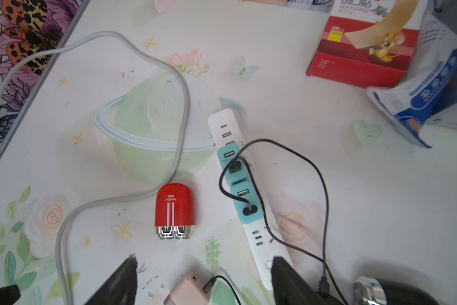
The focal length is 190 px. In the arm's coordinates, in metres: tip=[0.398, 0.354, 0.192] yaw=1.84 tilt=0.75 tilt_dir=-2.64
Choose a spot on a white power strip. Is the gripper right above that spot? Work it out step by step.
White power strip: pixel (266, 249)
Where the gripper would land: (231, 231)
Offset right in the image ≈ 0.043 m
Offset up in the image ≈ -0.015 m
Image right, in the arm's axes = (cos(yaw), sin(yaw)) = (cos(1.84), sin(1.84)) = (-0.266, 0.964)
Image up, in the arm's axes = (-sin(yaw), cos(yaw)) = (-0.964, -0.266)
Move = offset right * image right + offset up * image up = 0.043 * (-0.266, 0.964) + (-0.015) * (-0.964, -0.266) = (0.003, 0.045) m
New position = tip + move = (0.398, 0.354) + (0.003, 0.045) = (0.401, 0.399) m
Length of the move = sqrt(0.003^2 + 0.045^2) = 0.045 m
Lined up (within 0.02 m)? 0.045 >= 0.02, so no
